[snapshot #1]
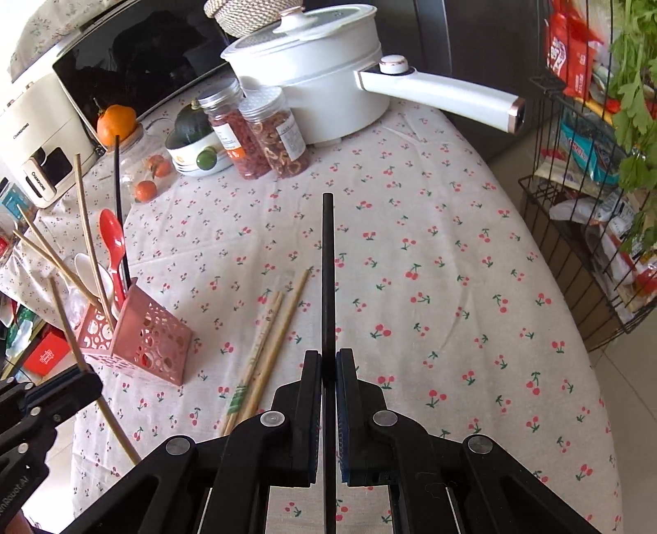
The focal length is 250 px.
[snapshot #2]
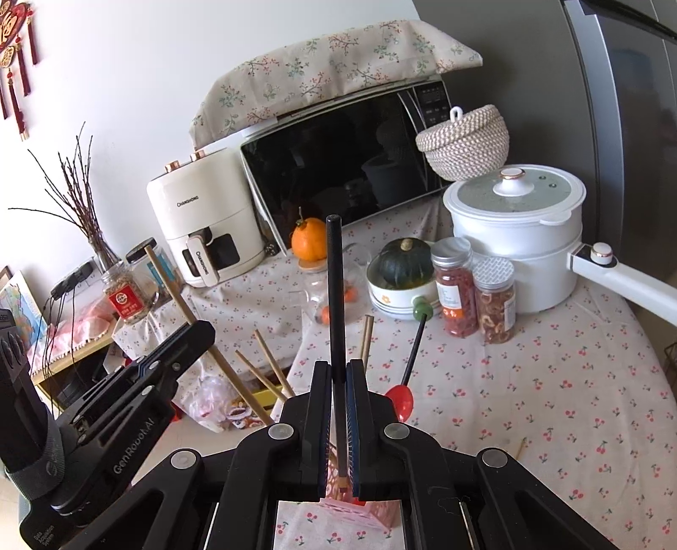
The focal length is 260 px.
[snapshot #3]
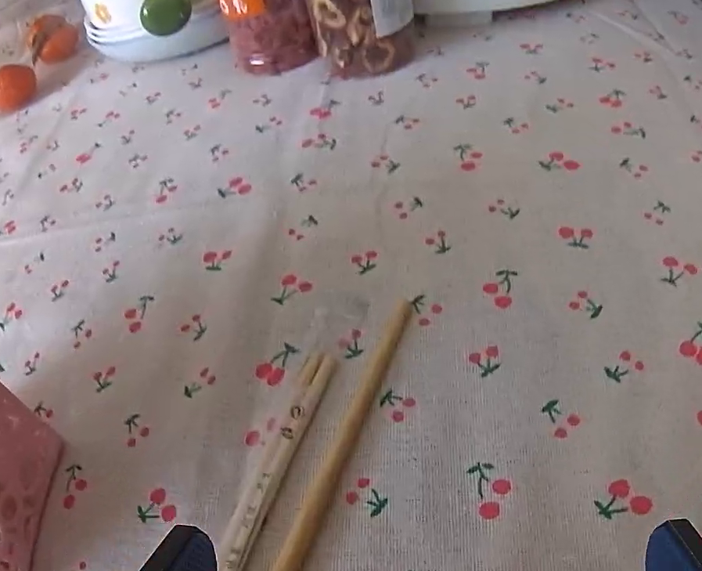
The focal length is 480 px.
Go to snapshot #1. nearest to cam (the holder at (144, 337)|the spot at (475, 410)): spot at (475, 410)
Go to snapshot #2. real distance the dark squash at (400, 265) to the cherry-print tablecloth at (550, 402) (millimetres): 321
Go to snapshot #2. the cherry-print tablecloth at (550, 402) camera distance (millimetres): 310
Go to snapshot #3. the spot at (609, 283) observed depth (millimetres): 200
